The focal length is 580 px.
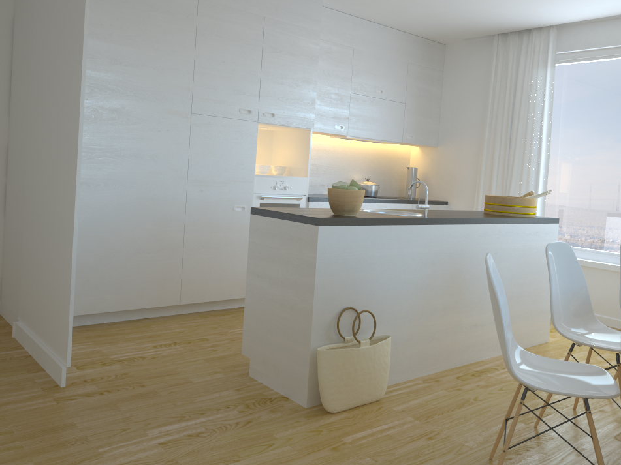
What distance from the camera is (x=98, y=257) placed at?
13.1 ft

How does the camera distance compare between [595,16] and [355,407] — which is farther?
[595,16]

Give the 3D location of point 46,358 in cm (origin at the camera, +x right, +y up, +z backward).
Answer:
(-142, -68, -318)

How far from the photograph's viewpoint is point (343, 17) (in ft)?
17.6

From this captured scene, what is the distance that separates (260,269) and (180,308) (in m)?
1.56

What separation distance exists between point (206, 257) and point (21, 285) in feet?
4.35

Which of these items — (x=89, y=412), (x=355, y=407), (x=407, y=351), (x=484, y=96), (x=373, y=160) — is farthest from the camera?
(x=373, y=160)

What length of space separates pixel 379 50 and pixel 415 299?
323 centimetres

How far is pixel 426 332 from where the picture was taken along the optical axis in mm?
3480

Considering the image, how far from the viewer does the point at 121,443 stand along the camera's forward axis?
2449 mm

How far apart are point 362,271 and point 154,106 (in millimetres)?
2050

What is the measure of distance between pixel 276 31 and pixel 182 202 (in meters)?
1.62

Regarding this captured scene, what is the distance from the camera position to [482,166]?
5.96 meters

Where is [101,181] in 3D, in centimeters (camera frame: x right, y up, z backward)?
(-142, 35, -392)

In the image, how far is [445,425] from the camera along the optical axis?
2839mm

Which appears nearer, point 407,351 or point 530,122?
point 407,351

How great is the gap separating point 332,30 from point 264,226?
2.85 metres

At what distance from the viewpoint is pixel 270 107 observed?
4.73 metres

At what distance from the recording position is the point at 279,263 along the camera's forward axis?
10.1ft

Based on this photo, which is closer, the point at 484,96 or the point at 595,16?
the point at 595,16

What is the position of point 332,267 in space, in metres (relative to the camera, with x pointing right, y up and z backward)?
(0.11, -0.18, -2.93)

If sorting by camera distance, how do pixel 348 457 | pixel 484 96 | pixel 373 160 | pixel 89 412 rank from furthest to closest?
pixel 373 160 → pixel 484 96 → pixel 89 412 → pixel 348 457

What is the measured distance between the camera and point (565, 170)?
17.9ft
